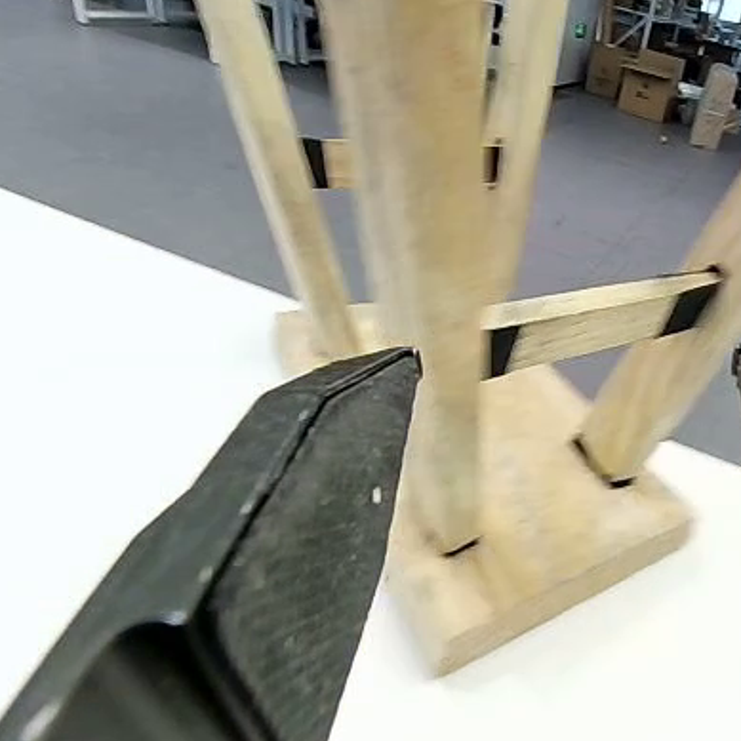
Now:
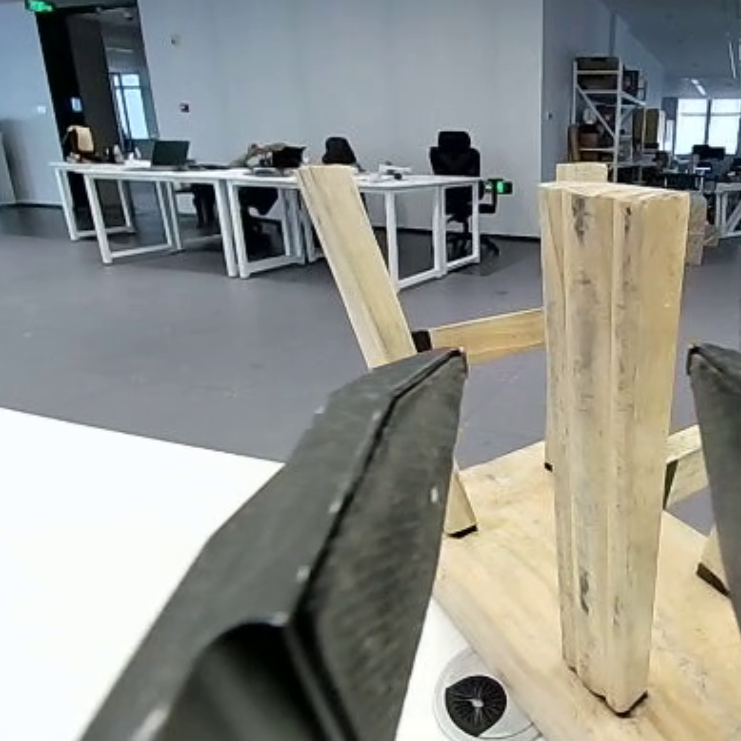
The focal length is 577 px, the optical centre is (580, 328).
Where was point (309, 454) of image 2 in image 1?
on the gripper
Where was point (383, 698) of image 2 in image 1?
on the gripper
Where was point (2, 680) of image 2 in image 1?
out of view
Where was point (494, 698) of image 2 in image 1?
hidden
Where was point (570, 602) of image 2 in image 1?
hidden
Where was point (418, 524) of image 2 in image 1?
on the gripper
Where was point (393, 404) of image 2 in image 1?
on the gripper
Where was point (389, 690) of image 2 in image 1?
on the gripper
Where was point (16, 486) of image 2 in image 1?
out of view
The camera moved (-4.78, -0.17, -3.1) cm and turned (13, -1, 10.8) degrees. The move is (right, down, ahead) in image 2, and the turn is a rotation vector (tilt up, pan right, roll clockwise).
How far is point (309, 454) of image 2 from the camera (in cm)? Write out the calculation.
Same point in image 1: it moves with the camera, so can't triangulate
Depth ≈ 6.7 cm
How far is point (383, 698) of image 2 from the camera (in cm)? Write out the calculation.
Same point in image 1: it moves with the camera, so can't triangulate
Depth ≈ 6.7 cm
